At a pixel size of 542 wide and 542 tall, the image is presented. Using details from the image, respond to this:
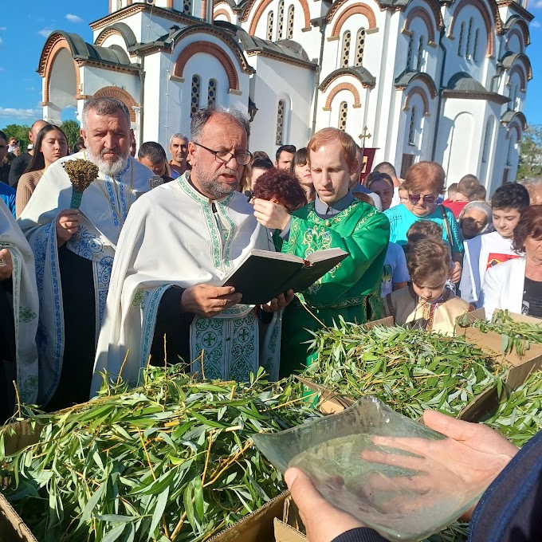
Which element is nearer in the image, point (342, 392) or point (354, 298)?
point (342, 392)

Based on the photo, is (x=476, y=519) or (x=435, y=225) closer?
(x=476, y=519)

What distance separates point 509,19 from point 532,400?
1375 inches

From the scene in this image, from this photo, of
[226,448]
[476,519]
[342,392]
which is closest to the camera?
[476,519]

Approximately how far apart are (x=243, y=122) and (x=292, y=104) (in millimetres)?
22943

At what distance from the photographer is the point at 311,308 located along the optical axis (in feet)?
10.5

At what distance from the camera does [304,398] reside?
190 cm

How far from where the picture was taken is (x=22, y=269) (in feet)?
9.43

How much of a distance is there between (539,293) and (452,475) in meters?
2.87

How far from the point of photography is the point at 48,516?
1352 millimetres

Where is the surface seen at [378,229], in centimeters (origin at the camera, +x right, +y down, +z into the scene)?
(70, -27, 320)

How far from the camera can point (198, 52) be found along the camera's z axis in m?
19.0

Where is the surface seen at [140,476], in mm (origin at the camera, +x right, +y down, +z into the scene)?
(-361, 568, 1360)

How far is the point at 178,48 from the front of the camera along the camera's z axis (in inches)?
720

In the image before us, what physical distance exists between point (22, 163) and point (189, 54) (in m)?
13.7

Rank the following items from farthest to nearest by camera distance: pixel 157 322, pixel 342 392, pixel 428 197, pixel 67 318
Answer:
pixel 428 197, pixel 67 318, pixel 157 322, pixel 342 392

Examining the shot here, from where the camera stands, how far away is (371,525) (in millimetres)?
1051

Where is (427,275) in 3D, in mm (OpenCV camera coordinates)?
(1142, 32, 3584)

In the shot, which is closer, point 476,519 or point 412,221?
point 476,519

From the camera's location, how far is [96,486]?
1355 mm

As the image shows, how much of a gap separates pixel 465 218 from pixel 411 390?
14.0 feet

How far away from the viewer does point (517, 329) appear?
9.68 ft

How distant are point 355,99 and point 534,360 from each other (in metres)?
23.1
